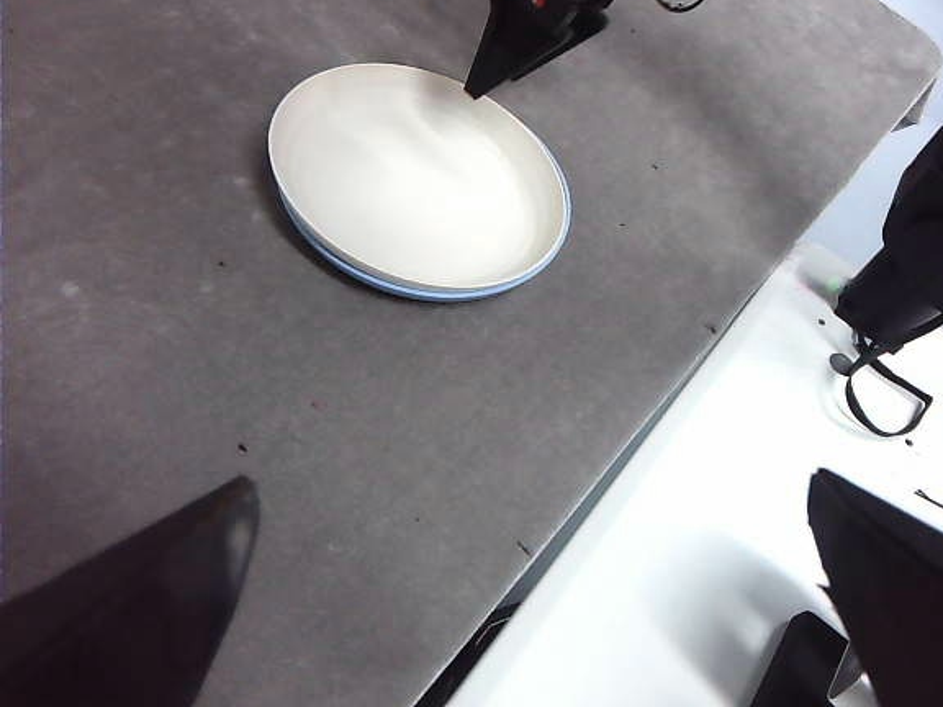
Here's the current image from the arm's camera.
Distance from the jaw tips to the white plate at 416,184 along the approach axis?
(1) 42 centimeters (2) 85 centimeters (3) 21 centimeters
1
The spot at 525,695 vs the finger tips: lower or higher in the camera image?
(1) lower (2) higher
1
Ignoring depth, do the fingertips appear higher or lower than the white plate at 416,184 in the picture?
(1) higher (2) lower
2
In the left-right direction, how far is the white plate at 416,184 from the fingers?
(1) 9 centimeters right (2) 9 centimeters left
2
